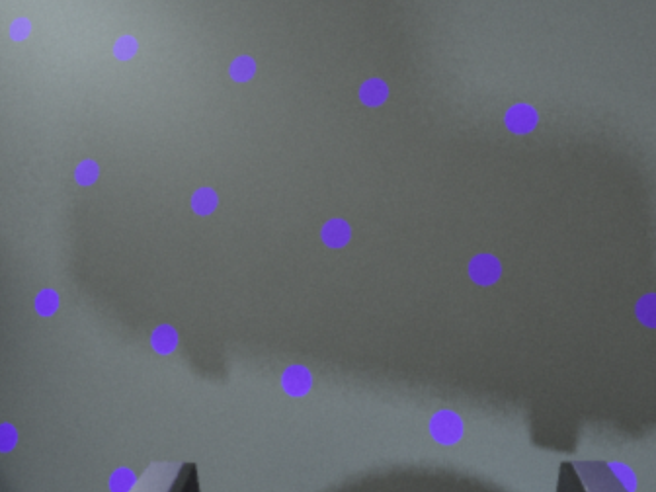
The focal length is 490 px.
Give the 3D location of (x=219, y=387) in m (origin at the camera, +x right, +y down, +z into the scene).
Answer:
(-0.029, 0.040, 0.141)

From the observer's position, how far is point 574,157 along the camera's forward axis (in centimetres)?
12.0

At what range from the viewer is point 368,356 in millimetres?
130

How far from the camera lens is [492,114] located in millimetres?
128

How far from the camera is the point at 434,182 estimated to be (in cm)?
13.0

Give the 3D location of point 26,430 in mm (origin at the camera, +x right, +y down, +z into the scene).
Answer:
(-88, 55, 157)

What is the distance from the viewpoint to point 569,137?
121 millimetres

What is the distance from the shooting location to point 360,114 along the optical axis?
138mm

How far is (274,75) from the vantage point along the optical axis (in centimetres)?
14.8

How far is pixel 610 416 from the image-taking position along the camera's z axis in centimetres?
11.1

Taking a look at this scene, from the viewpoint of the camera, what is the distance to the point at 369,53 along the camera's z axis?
140 millimetres

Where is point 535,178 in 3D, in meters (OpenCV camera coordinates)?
(0.056, -0.018, 0.122)
